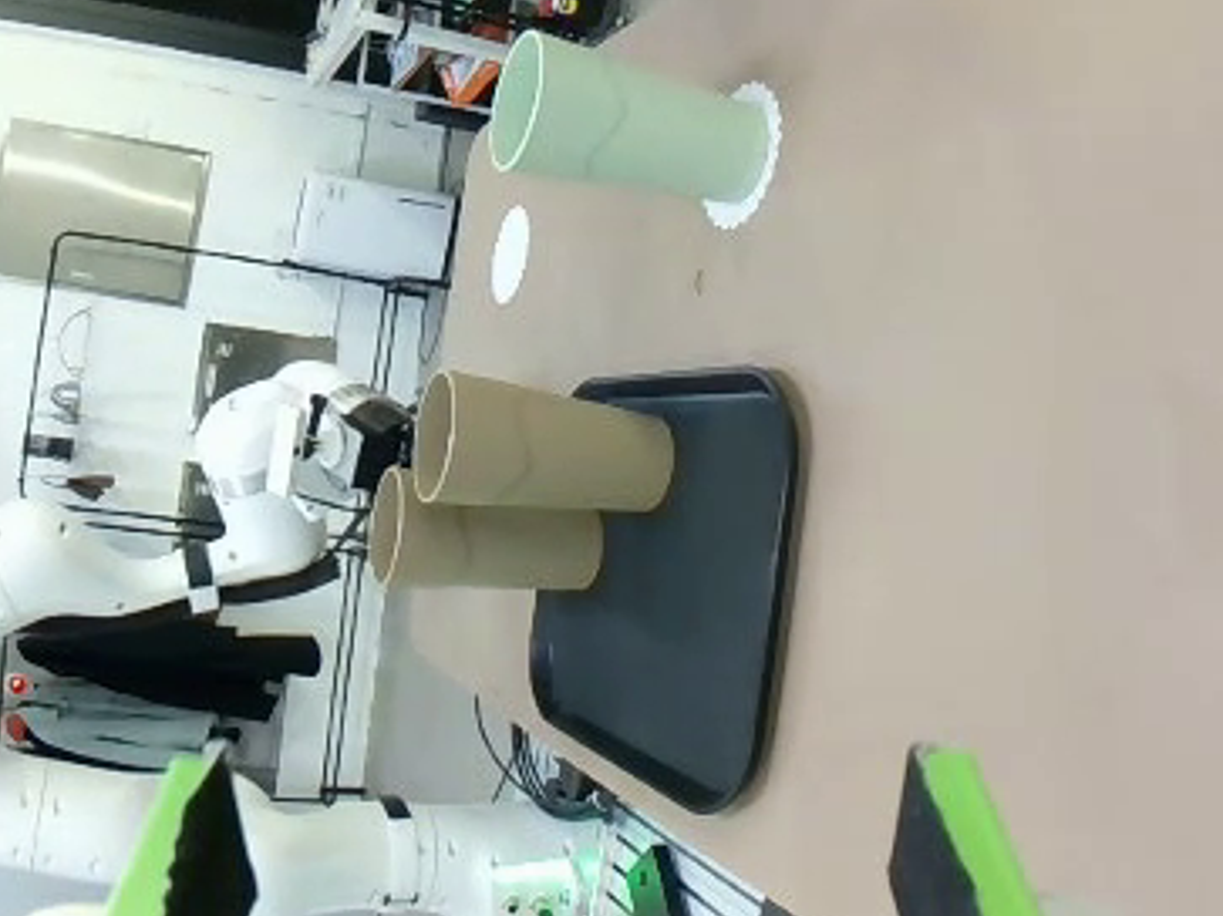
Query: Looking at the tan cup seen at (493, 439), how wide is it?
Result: 73 mm
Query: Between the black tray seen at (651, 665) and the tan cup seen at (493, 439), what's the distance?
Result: 187 mm
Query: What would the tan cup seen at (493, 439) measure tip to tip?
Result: 170 mm
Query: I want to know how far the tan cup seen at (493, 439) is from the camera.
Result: 740 mm
